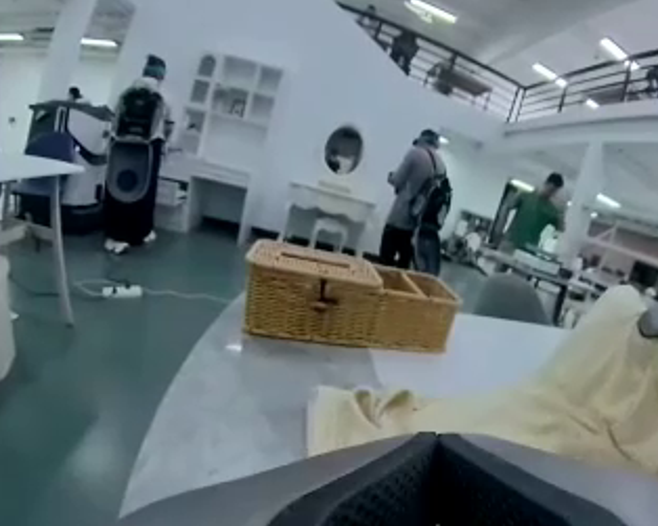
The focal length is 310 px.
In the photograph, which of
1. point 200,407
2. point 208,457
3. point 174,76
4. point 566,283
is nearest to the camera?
point 208,457

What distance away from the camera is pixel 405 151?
3.791 m

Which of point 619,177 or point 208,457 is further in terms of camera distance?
point 619,177

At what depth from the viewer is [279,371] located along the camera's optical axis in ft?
1.176

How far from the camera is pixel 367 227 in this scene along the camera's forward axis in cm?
370.8

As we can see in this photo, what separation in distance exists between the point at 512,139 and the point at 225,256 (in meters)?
4.900

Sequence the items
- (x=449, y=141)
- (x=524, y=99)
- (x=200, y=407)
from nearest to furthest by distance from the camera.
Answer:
(x=200, y=407), (x=524, y=99), (x=449, y=141)

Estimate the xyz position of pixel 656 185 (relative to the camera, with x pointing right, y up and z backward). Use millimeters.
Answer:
(4800, 1308, -3058)

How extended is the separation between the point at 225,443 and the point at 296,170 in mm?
3659

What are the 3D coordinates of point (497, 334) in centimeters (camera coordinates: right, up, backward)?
(34.4, -15.1, -58.3)

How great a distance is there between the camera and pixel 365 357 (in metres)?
0.421

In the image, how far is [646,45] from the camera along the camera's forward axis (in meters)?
3.344

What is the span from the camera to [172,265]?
2.525 meters

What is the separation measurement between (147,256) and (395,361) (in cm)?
263.8

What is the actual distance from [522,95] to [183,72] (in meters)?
5.469

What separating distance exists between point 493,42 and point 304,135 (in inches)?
251.13

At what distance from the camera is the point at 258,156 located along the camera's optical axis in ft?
11.740

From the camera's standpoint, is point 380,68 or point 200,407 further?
point 380,68

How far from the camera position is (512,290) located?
94.4cm

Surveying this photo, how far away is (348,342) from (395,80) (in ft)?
12.927

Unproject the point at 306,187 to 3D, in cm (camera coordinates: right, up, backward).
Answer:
(-25.0, 80.1, -344.6)

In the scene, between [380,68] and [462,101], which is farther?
[462,101]

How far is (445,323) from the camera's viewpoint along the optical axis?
44.7 centimetres
